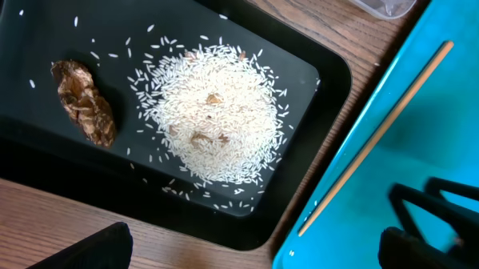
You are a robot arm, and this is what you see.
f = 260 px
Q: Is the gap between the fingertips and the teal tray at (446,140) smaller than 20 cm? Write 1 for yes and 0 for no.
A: 0
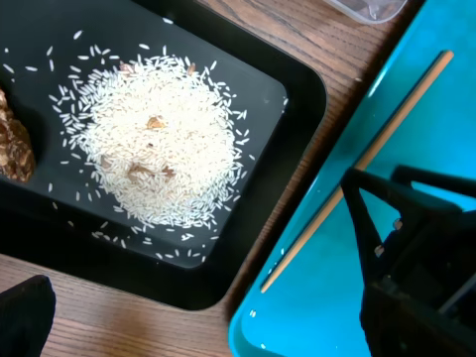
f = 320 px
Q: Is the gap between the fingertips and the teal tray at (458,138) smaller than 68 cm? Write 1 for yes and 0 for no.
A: 1
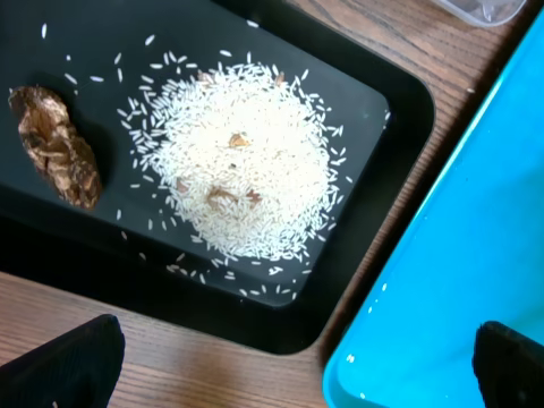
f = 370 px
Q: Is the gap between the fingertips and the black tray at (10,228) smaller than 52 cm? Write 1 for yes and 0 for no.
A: 1
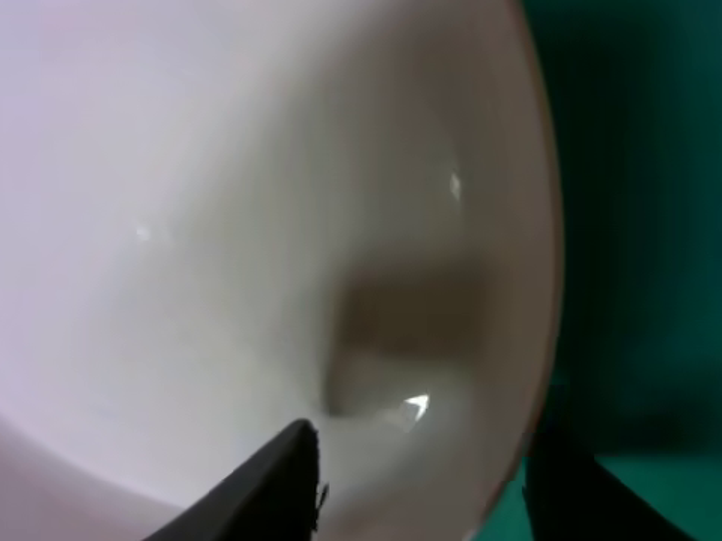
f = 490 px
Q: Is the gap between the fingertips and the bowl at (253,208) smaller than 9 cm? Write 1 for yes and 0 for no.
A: 1
